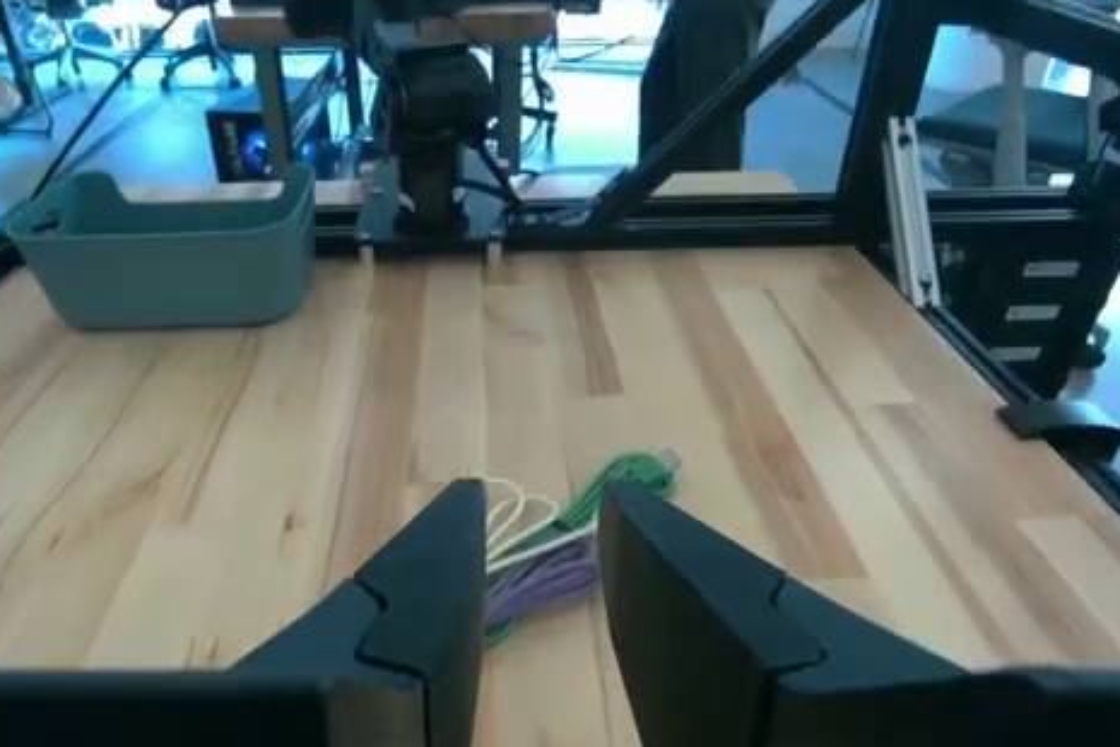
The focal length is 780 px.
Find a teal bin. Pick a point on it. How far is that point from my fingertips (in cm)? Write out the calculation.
Where the fingertips would meet: at (547, 520), depth ≈ 11.0 cm
Teal bin: at (177, 263), depth ≈ 55.3 cm
Ahead = object depth - fingertip depth = 55.3 - 11.0 = 44.3 cm
Right of the fingertips ≈ -22.2 cm
Down from the fingertips ≈ -10.4 cm
Distance = √(ahead² + right² + down²) = √(44.3² + (-22.2)² + (-10.4)²) = 50.6 cm
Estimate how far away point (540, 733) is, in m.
0.31
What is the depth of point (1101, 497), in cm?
40.9
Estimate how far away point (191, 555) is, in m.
0.39
